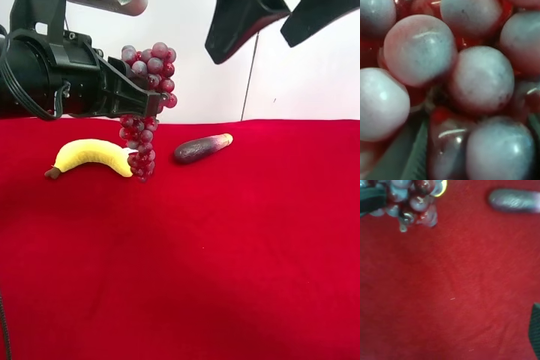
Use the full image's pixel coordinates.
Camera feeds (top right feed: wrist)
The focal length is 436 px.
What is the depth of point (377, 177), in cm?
8.6
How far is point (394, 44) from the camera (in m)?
0.108
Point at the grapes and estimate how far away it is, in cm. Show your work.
Position in the image: (465, 64)
Opposite edges: (471, 112), (495, 49)
Apparent size = sqrt((495 - 471)^2 + (112 - 49)^2) = 67 px
Actual size ≈ 1.8 cm
Depth = focal length * actual size / apparent size = 436 * 1.8 / 67 = 11.7 cm
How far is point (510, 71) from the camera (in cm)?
11.3
